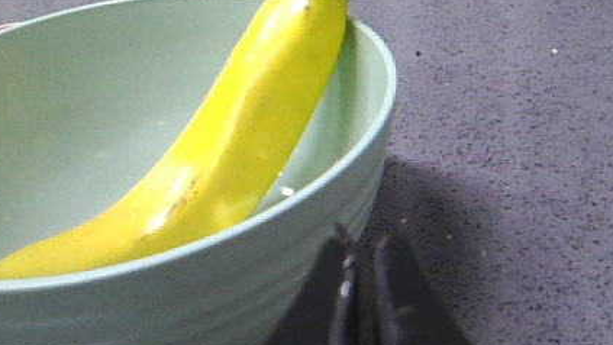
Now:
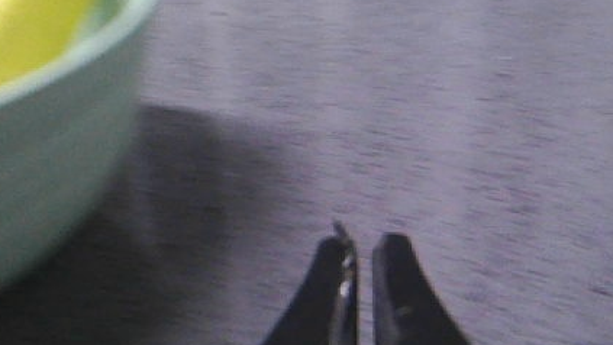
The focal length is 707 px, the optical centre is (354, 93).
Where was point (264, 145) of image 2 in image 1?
[474, 206]
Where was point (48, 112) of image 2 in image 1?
[324, 211]
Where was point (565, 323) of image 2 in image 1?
out of view
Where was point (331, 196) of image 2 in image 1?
[546, 270]
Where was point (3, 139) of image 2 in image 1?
[290, 238]
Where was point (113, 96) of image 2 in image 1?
[367, 185]
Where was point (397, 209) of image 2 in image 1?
out of view
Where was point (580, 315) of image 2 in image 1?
out of view
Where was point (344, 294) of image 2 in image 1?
on the gripper
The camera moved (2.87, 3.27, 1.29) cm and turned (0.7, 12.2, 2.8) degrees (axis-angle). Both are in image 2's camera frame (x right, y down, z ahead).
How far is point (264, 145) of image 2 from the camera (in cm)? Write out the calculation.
In image 1: (474, 206)
Lens distortion: small
Corrected for the turn = (474, 206) rotated by (-0.7, -12.2, -2.8) degrees = (328, 211)
Parallax in y = 211 - 145 = 66 px
Pixels from centre = 211 - 93 = 118 px
Depth = (focal length * move down - pixels from centre * move ahead) / parallax = (707 * 3.27 - 118 * 1.29) / 66 = (2311.89 - 152.22) / 66 = 2159.67 / 66 = 32.7 cm
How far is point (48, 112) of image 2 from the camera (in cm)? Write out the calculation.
In image 1: (324, 211)
Lens distortion: small
Corrected for the turn = (324, 211) rotated by (-0.7, -12.2, -2.8) degrees = (176, 229)
Parallax in x = 176 - 48 = 128 px
Pixels from centre = 176 - 354 = -178 px
Depth = (focal length * move right - pixels from centre * move ahead) / parallax = (707 * 2.87 - (-178) * 1.29) / 128 = (2029.09 - (-229.62)) / 128 = 2258.71 / 128 = 17.6 cm
